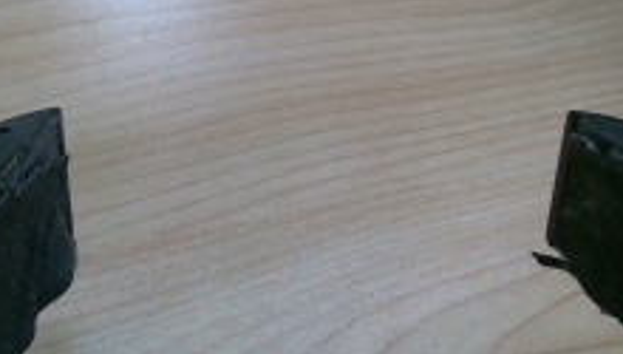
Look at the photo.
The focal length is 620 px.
Please report the distance between the lens and the point at <397, 182>.
(A) 670 millimeters
(B) 331 millimeters
(C) 81 millimeters
(D) 164 millimeters
D
What's the depth of the point at <143, 233> in this frame?
(A) 70 millimeters
(B) 133 millimeters
(C) 250 millimeters
(D) 37 millimeters
B
please estimate depth for the point at <4, 151>
(A) 75 millimeters
(B) 44 millimeters
A
Could you estimate how far the point at <41, 261> is from the camera?
(A) 131 millimeters
(B) 83 millimeters
B
